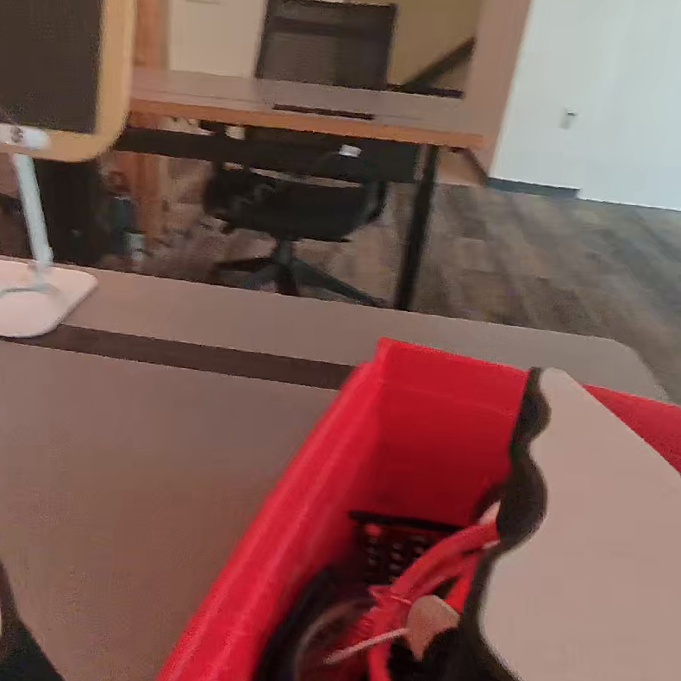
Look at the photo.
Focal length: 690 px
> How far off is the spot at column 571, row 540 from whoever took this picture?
8.8 cm
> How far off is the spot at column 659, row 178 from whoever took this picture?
478.7 cm
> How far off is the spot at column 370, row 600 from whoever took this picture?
29.7 cm
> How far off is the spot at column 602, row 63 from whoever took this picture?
453.9 cm
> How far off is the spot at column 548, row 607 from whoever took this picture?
7.7 cm
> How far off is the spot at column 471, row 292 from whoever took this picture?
300.8 cm
